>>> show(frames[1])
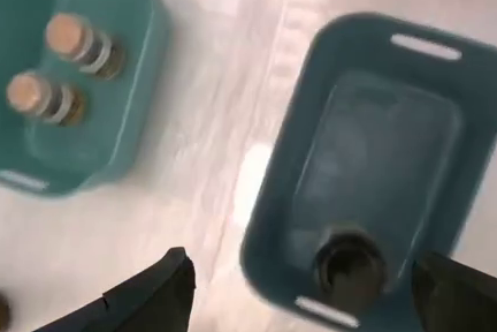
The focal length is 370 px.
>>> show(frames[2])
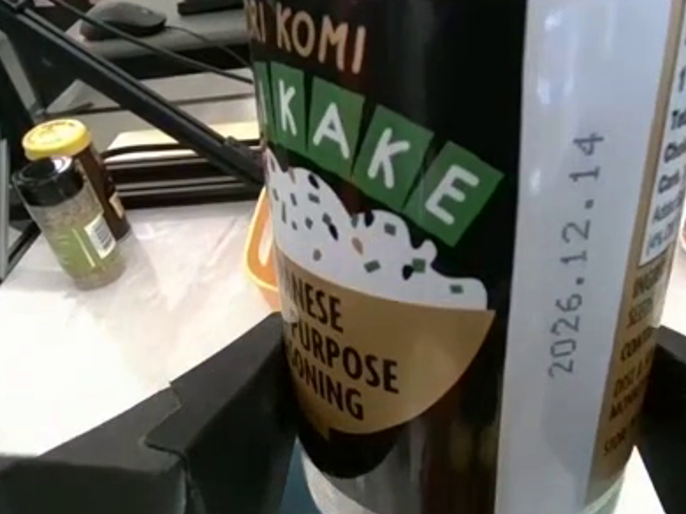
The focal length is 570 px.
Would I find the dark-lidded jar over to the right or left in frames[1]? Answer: right
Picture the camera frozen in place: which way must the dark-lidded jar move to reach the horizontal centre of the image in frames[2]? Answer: right
